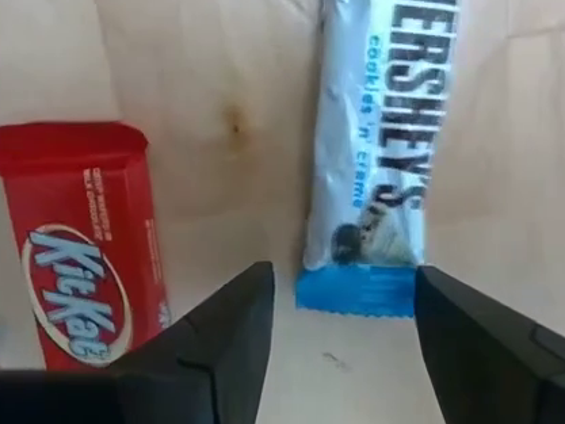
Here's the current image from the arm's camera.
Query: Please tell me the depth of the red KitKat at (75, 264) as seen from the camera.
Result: 102 mm
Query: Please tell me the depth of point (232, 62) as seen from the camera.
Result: 100 mm
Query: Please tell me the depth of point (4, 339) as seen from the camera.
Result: 117 mm
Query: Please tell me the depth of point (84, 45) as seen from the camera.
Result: 99 mm
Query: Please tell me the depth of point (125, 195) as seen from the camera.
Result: 100 mm
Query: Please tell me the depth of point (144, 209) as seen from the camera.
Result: 105 mm
